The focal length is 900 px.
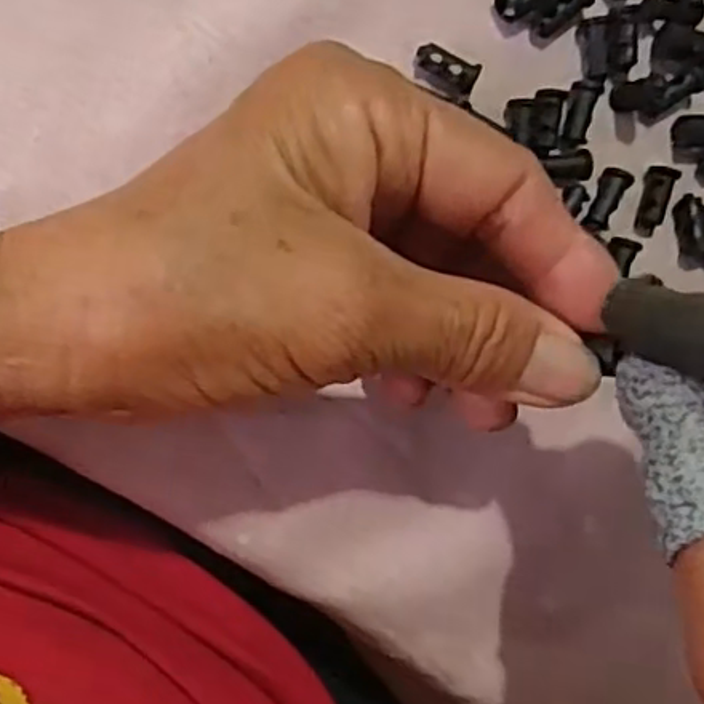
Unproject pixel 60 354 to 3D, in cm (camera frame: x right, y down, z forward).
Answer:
(-5.5, 0.0, 16.2)

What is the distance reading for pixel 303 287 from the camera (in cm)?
16.5

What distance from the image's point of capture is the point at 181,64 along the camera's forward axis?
0.22 metres

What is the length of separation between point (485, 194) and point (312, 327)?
51 millimetres

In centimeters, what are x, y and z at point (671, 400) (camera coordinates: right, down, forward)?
(6.1, 0.9, 18.4)

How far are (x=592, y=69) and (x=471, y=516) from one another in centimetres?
12.5

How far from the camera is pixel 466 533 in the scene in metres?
0.25

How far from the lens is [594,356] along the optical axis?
0.643 feet

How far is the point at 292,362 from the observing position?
168 millimetres

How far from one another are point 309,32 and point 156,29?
0.04 meters

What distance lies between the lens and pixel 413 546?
0.25 m

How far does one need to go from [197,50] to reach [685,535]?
15.5 cm

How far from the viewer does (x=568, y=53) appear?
10.01 inches

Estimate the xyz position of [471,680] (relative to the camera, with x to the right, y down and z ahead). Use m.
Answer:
(0.032, 0.091, 0.255)

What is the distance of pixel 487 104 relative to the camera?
9.66 inches

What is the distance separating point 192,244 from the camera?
161mm

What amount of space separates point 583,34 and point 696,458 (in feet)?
0.43
